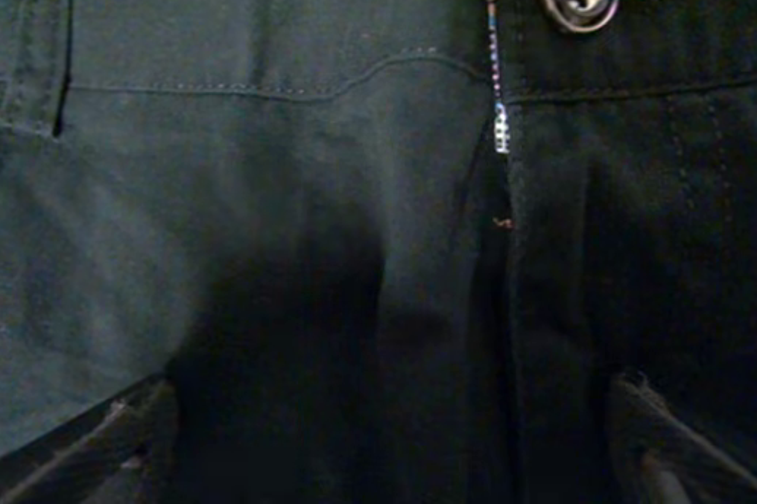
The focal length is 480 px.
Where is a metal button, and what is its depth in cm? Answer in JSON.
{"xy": [580, 0], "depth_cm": 10.4}
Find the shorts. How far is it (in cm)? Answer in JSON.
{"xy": [287, 197], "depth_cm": 10.3}
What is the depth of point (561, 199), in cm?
9.8
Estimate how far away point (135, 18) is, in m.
0.11
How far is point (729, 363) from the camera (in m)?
0.10
